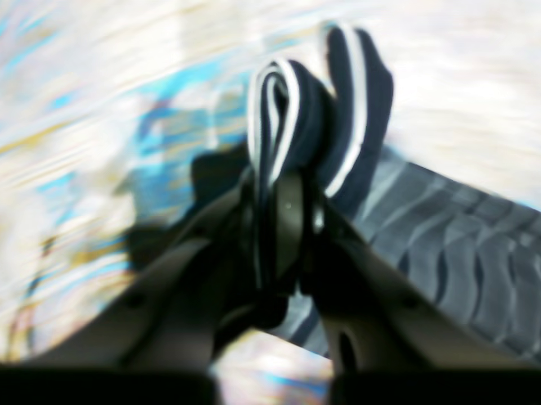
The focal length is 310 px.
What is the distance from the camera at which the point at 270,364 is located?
7.49 inches

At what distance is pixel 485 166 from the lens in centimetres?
21.0

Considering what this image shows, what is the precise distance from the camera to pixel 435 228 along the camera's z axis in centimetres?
19.6

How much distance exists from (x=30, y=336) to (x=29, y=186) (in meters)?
0.086

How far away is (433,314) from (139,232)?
0.164 meters

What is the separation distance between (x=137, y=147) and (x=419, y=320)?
17.3 centimetres

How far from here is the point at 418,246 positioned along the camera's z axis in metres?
0.191

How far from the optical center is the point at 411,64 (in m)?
0.200

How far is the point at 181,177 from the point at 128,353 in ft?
0.457

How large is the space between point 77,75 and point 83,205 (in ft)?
0.248

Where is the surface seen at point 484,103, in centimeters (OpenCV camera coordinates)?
(15.1, -6.9, 21.0)

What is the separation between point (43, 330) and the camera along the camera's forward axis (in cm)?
17.8

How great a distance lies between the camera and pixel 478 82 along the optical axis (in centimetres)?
20.9

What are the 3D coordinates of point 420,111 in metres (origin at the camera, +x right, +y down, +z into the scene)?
(0.100, -0.061, 0.202)

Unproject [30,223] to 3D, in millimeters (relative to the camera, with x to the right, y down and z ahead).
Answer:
(-138, 12, 178)

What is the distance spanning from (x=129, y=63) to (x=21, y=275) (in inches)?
5.41

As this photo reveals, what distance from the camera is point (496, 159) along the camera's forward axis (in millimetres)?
212

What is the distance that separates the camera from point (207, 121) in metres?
0.185
